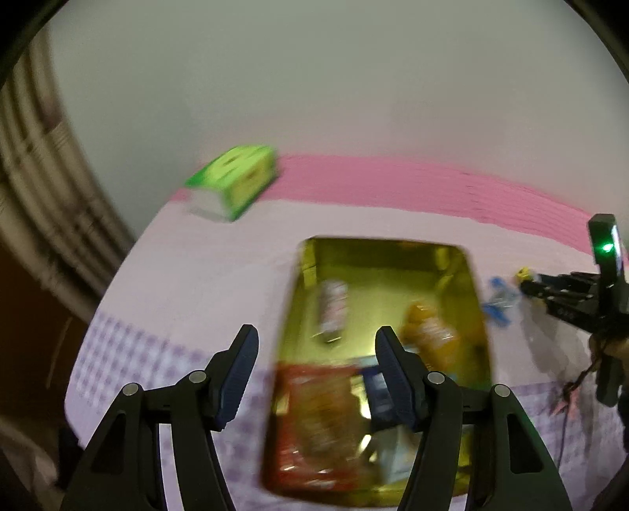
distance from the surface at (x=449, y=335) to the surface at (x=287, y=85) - 441 mm
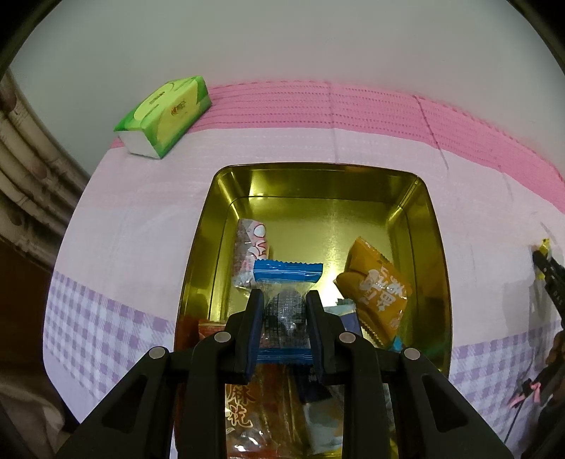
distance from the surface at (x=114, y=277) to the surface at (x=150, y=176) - 140 mm
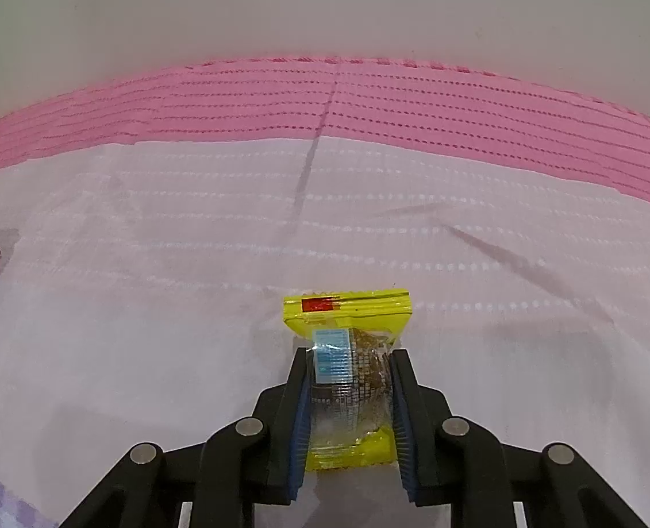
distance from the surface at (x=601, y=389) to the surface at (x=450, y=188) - 135 mm
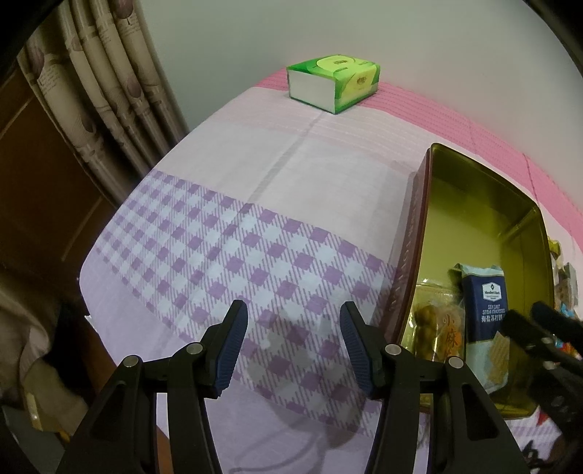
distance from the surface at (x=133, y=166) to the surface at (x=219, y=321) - 819 mm
